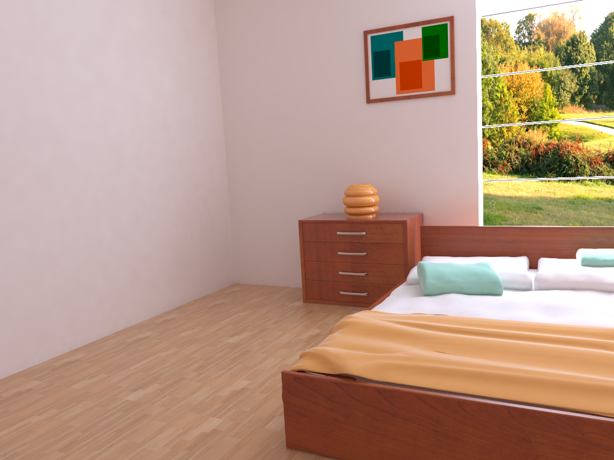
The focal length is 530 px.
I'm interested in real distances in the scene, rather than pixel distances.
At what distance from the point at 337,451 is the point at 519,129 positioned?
175 inches

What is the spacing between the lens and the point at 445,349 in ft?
6.52

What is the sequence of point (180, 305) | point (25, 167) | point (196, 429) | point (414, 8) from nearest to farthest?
point (196, 429) → point (25, 167) → point (414, 8) → point (180, 305)

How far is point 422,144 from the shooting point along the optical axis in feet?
12.5

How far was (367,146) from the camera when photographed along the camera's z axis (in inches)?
157

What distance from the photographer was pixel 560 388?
162 centimetres

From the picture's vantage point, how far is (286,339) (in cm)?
316

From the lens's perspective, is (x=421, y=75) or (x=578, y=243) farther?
(x=421, y=75)

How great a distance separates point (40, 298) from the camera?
3003mm

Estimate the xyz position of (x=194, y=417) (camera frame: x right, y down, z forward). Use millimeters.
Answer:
(-477, 795, 2255)

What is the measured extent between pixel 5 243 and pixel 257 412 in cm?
165

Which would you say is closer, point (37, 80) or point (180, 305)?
point (37, 80)

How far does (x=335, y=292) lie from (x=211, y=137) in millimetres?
1667

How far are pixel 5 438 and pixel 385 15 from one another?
11.1 feet

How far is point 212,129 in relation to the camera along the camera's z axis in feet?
14.4

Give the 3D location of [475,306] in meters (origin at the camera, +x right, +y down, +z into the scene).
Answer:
(0.80, 0.37, 2.52)

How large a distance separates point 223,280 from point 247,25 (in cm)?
211

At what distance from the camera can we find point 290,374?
1.91 metres

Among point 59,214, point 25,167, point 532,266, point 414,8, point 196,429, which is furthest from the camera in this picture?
point 414,8

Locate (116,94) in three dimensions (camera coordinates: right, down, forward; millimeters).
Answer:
(-1249, -888, 3478)

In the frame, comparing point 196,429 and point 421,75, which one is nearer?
point 196,429

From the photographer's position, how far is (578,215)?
529 centimetres

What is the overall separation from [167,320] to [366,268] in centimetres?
143
